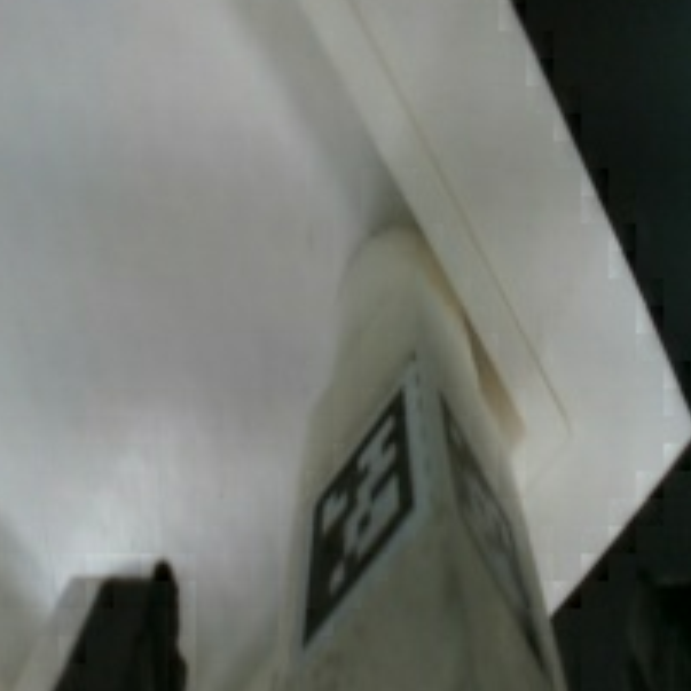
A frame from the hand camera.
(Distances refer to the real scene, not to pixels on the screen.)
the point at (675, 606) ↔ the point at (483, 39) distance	6.0cm.
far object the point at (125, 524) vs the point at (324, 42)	The point at (125, 524).
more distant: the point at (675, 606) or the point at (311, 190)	The point at (311, 190).
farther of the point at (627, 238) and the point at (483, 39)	The point at (627, 238).
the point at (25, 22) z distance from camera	12.0cm.
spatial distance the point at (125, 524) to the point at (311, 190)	7.5cm.
